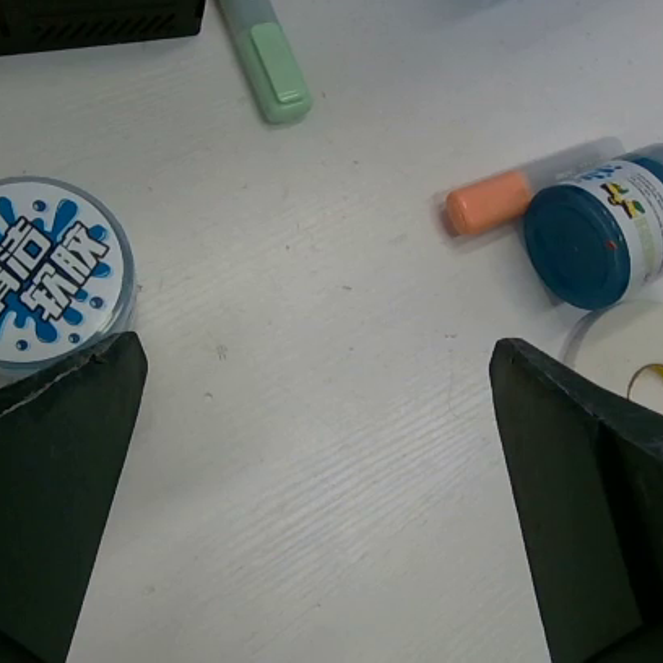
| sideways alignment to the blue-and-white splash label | left 3.6 inches |
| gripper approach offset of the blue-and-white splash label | 1.8 inches |
